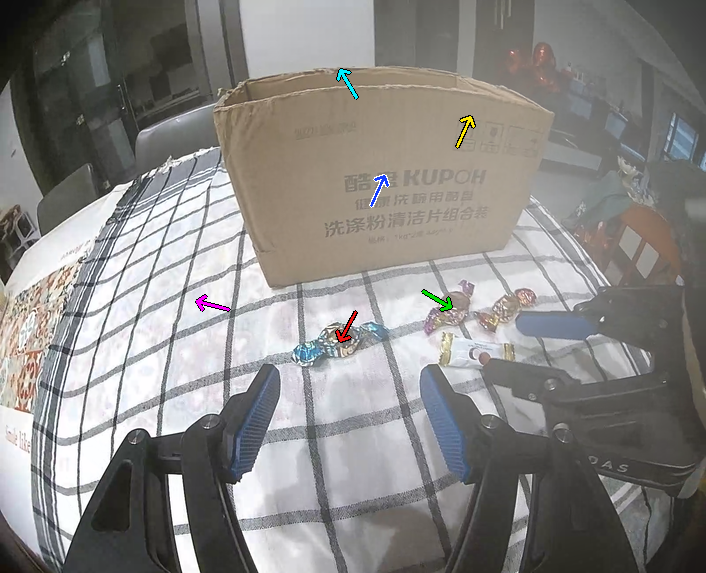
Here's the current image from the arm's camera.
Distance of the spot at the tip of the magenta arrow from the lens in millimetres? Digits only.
220
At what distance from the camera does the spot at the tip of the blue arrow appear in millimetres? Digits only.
156
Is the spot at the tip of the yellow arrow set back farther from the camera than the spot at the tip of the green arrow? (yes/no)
no
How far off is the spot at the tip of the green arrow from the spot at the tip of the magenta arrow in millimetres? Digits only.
214
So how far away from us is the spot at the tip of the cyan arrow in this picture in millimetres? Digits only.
196
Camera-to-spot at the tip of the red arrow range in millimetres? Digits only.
174
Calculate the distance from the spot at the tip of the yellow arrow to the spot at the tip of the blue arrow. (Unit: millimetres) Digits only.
70
